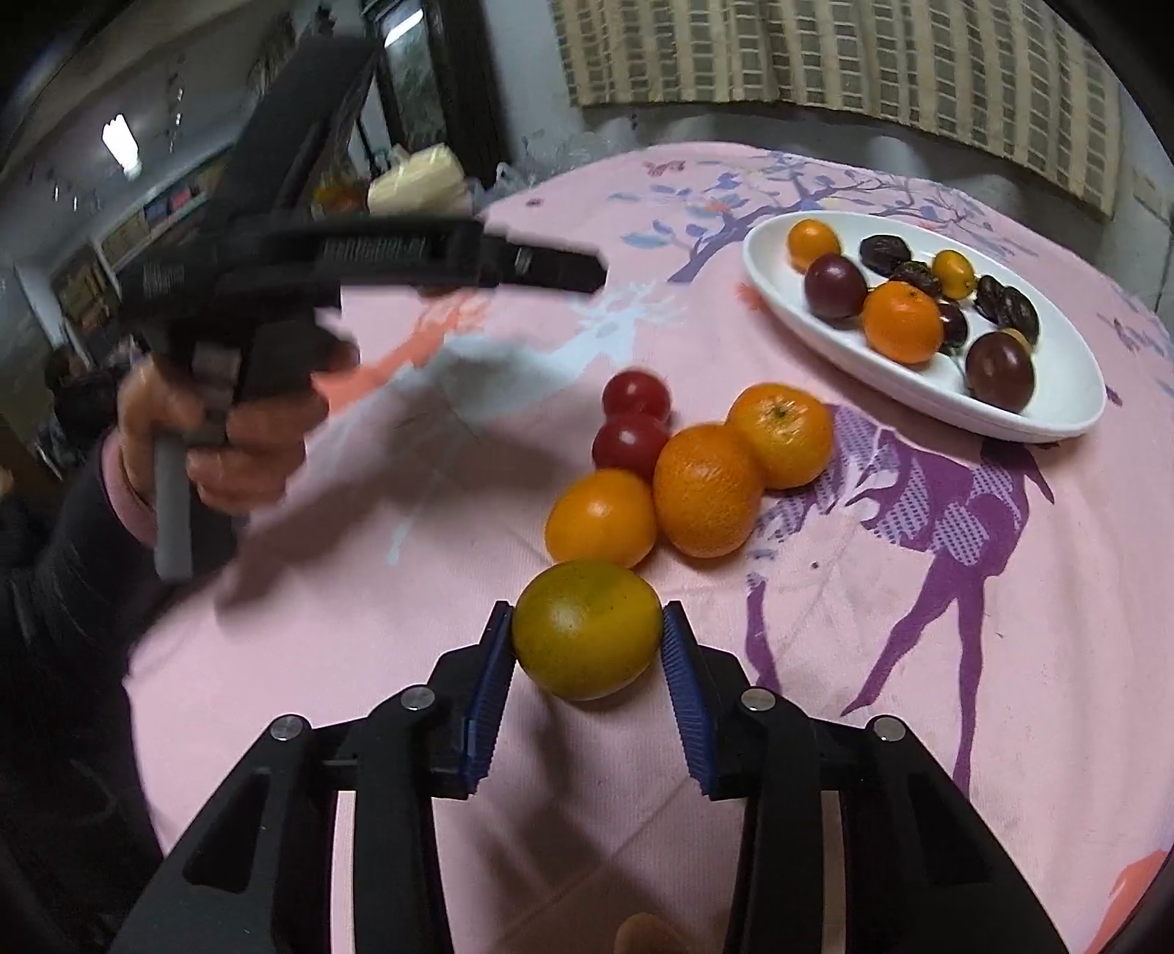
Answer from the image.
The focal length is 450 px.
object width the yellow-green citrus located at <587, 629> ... 4 centimeters
